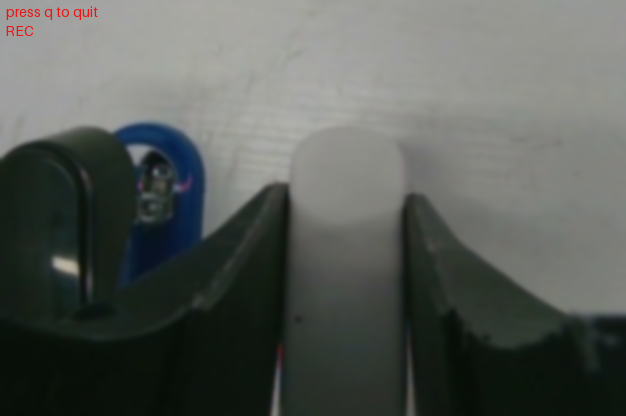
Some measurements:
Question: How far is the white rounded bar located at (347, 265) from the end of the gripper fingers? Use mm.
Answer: From the end effector fingertips to the white rounded bar located at (347, 265) it is 25 mm.

